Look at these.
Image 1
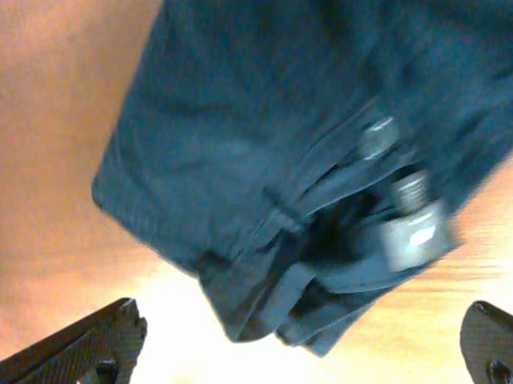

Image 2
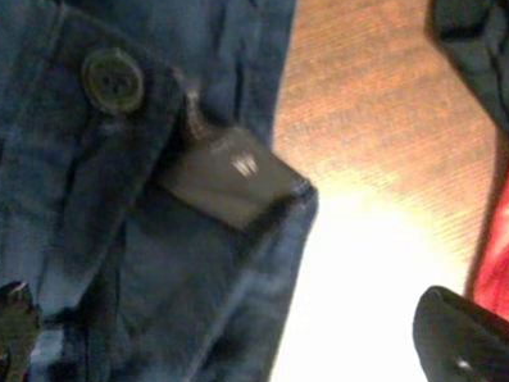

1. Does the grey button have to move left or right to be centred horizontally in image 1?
left
